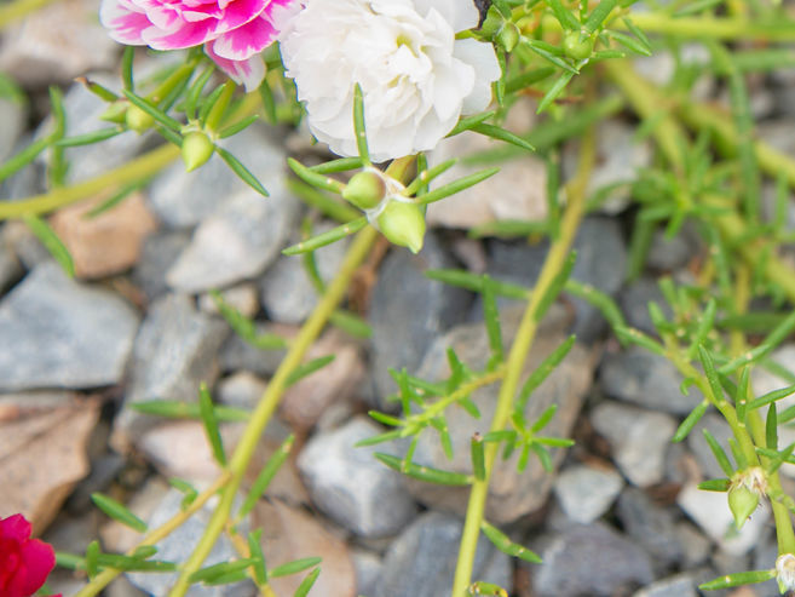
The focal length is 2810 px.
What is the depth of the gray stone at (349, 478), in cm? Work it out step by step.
Edge pixels: (330, 430), (381, 538)
Physical span ≈ 2.1 cm
Span in pixels = √((381 - 330)² + (538 - 430)²) = 119 px
Depth = focal length · physical span / span in pixels = 2810 · 2.1 / 119 = 49.6 cm
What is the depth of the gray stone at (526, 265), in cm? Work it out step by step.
Edge pixels: (487, 270), (628, 270)
Physical span ≈ 2.6 cm
Span in pixels = 628 - 487 = 141 px
Depth = focal length · physical span / span in pixels = 2810 · 2.6 / 141 = 51.8 cm
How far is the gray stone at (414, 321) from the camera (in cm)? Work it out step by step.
Edge pixels: (473, 293), (378, 399)
Physical span ≈ 2.6 cm
Span in pixels = √((473 - 378)² + (399 - 293)²) = 142 px
Depth = focal length · physical span / span in pixels = 2810 · 2.6 / 142 = 51.5 cm
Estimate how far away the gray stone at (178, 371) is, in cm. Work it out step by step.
Edge pixels: (170, 292), (125, 449)
Physical span ≈ 2.9 cm
Span in pixels = √((170 - 125)² + (449 - 292)²) = 163 px
Depth = focal length · physical span / span in pixels = 2810 · 2.9 / 163 = 50.0 cm
